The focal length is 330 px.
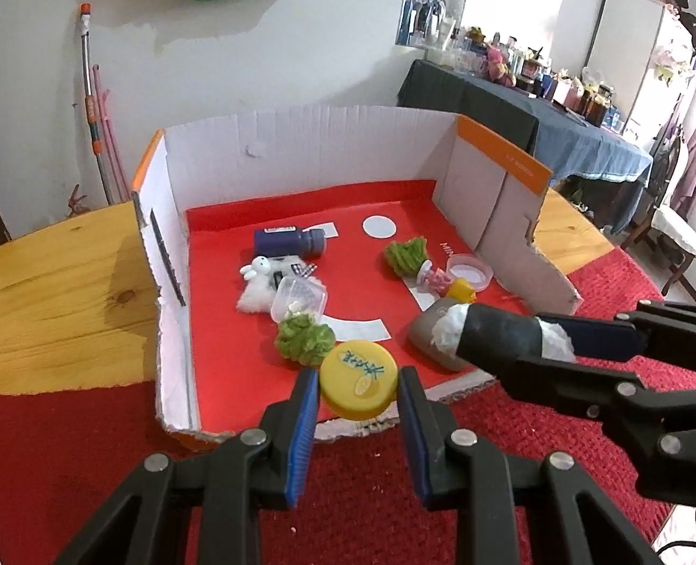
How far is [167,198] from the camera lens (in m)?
0.220

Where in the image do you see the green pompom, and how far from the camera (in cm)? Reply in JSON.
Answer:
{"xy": [304, 340], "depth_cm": 18.7}

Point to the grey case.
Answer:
(425, 337)

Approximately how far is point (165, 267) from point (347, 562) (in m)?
0.211

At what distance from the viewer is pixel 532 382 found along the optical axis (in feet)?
0.324

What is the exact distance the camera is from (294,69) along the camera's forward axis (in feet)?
3.287

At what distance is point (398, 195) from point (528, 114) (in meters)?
0.683

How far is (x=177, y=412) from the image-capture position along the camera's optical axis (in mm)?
140

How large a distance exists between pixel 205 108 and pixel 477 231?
1093mm

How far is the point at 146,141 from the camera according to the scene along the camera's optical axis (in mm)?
959

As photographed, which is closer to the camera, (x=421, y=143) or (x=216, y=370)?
(x=216, y=370)

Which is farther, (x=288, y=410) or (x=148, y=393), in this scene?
(x=148, y=393)

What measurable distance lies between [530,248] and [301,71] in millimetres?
1122

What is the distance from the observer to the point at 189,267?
0.253 m

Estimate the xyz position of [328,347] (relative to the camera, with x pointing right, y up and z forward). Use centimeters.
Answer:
(-1.1, -3.8, 19.0)

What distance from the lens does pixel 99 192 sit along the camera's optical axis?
3.241 feet

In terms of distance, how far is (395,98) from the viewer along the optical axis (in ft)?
4.029

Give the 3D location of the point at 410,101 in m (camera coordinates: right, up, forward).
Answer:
(0.248, 0.739, 1.176)
